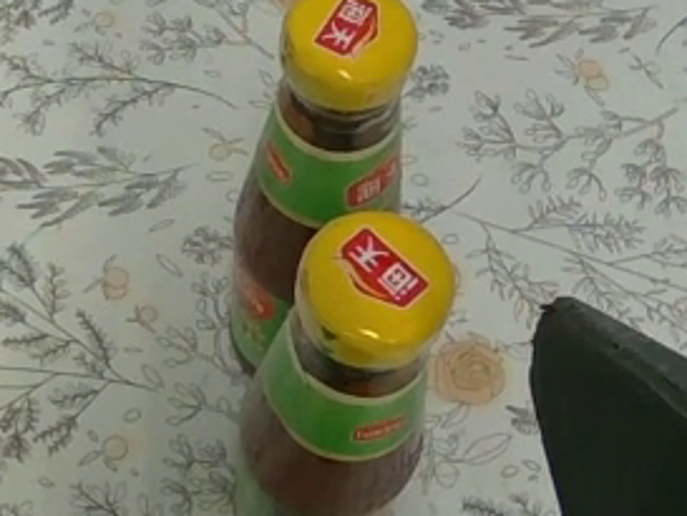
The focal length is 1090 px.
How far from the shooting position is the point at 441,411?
1.390 ft

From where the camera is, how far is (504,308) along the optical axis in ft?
1.46

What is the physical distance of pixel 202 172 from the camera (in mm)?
460

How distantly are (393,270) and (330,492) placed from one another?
0.285ft

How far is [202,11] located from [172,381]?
183 mm

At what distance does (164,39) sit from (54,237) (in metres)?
0.11

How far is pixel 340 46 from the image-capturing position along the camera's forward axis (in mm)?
259

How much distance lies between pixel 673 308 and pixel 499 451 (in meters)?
0.10

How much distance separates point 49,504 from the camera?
15.32 inches

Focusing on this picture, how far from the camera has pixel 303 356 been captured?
0.25 metres

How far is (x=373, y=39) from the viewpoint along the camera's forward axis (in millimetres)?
261

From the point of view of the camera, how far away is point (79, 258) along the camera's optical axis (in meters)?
0.43

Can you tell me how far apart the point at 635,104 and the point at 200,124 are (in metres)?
0.20

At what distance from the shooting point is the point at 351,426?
0.26 m

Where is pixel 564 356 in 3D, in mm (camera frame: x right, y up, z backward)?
(27, -12, -140)

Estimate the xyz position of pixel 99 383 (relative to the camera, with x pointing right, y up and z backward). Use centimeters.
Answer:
(-9.4, -4.8, -41.2)

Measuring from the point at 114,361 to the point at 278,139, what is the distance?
16.0 centimetres

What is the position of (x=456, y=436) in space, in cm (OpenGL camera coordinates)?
(4.1, -6.6, -42.0)
